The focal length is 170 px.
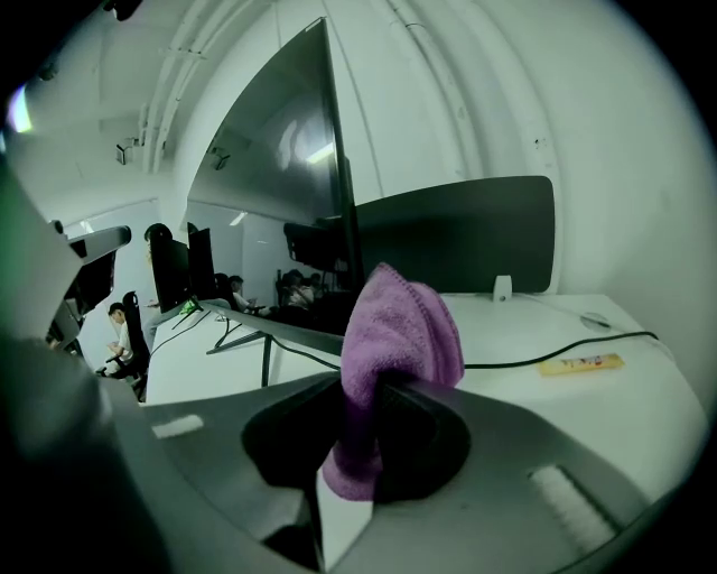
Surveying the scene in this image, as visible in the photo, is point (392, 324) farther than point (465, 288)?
No

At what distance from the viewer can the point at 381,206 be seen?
0.39 meters

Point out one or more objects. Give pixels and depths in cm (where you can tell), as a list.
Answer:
- cloth (397,325): 10.0 cm
- monitor (287,203)

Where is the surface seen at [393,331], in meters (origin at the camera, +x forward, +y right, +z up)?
(0.098, 0.022, -0.026)

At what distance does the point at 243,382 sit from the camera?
263 mm

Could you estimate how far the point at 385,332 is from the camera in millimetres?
99

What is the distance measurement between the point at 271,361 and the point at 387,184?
55.1 cm

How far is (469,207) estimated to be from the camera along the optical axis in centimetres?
29.2

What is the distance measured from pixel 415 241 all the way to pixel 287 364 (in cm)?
37.7

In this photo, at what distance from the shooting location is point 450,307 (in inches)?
13.33

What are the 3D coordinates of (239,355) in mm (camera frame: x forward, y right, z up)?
(343, -280, -164)

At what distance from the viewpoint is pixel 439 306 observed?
105mm

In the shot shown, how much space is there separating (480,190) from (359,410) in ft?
1.32

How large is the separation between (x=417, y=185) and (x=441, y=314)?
1.515ft

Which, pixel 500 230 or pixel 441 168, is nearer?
pixel 500 230

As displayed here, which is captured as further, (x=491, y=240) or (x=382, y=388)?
(x=491, y=240)

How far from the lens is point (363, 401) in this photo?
89 mm

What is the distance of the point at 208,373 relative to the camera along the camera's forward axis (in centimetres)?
28.8
